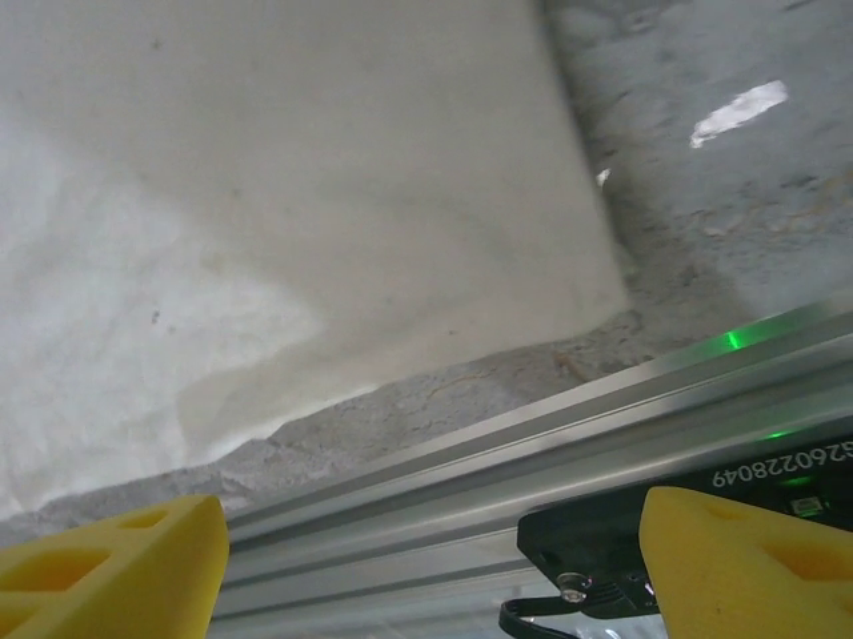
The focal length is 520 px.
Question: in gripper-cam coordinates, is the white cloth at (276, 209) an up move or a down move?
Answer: up

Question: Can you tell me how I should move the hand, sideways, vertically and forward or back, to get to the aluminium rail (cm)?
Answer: left 1.6, then down 12.4, then forward 10.2

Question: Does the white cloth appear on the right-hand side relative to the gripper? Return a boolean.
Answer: false

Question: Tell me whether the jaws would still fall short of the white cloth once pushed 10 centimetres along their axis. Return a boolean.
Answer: false

